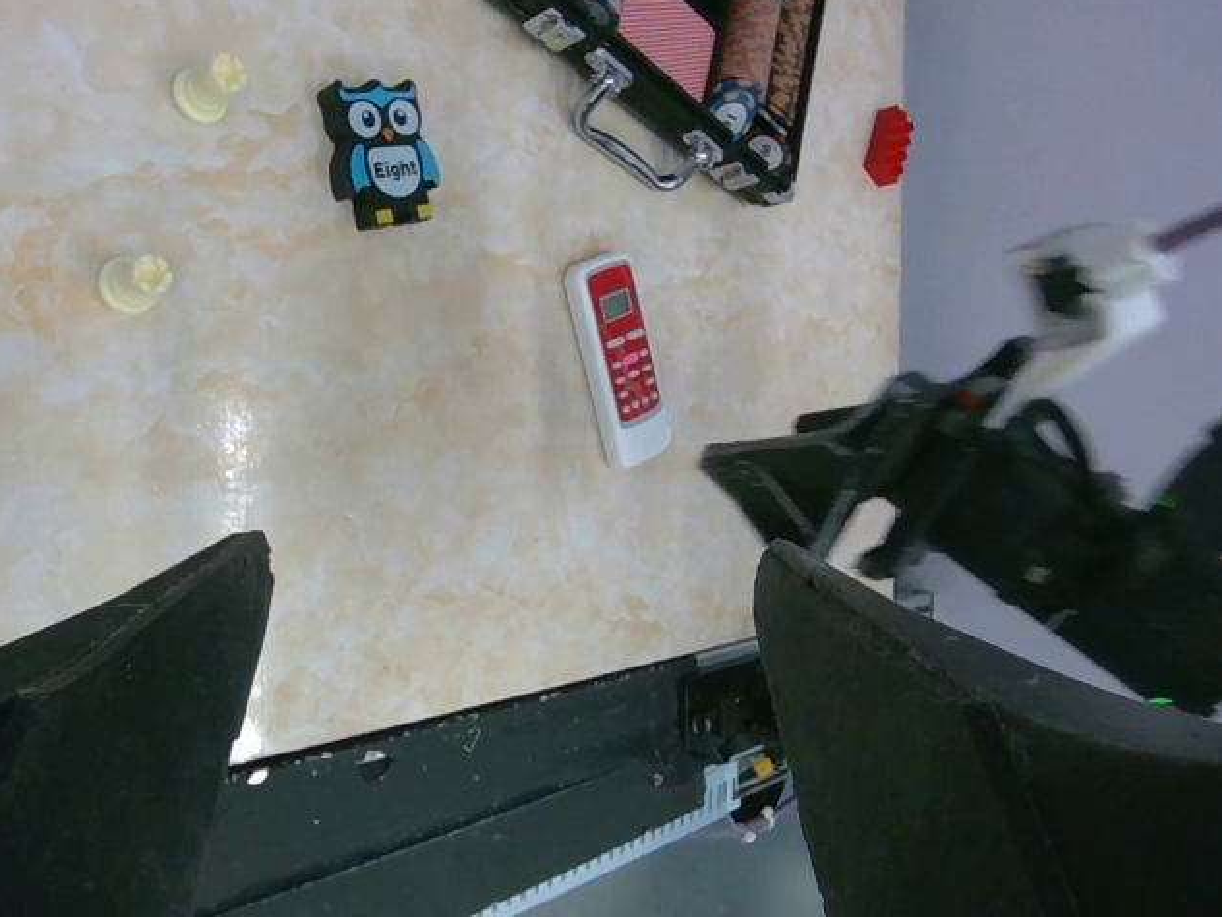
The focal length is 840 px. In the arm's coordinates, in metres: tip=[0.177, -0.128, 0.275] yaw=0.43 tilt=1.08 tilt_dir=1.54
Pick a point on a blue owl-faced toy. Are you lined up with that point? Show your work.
Blue owl-faced toy: at (385, 171)
Spot straight below the gripper: (103, 514)
Gap right in the image ≈ 0.120 m
Gap up in the image ≈ 0.168 m
Image right, in the arm's axes = (cos(yaw), sin(yaw)) = (cos(0.43), sin(0.43)) = (0.909, 0.417)
Image up, in the arm's axes = (-sin(yaw), cos(yaw)) = (-0.417, 0.909)
Move = gap right × image right + gap up × image up = 0.120 × (0.909, 0.417) + 0.168 × (-0.417, 0.909) = (0.039, 0.203) m
New position = tip + move = (0.177, -0.128) + (0.039, 0.203) = (0.216, 0.075) m
Distance to move = √(0.039² + 0.203²) = 0.207 m
Lined up (within 0.02 m)? 0.207 ≥ 0.02, so no
